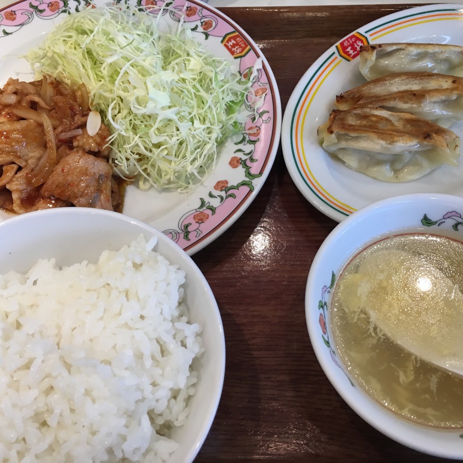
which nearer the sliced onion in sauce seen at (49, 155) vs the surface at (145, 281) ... The surface at (145, 281)
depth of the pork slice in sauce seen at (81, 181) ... 13.6 inches
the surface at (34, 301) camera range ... 10.7 inches
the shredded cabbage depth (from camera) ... 14.2 inches
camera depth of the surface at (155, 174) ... 14.7 inches
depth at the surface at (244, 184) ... 13.7 inches
